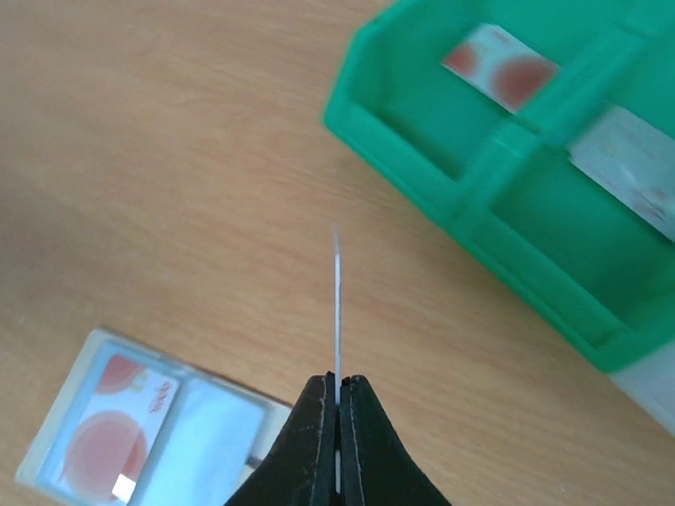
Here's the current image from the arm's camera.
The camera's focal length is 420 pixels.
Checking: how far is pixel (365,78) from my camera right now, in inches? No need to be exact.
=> 11 inches
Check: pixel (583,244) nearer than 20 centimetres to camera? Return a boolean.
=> false
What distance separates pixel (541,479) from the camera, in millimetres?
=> 236 millimetres
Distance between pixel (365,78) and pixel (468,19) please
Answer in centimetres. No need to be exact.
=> 11 centimetres
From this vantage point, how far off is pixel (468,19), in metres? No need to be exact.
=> 0.32 metres
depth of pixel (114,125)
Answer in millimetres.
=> 358 millimetres
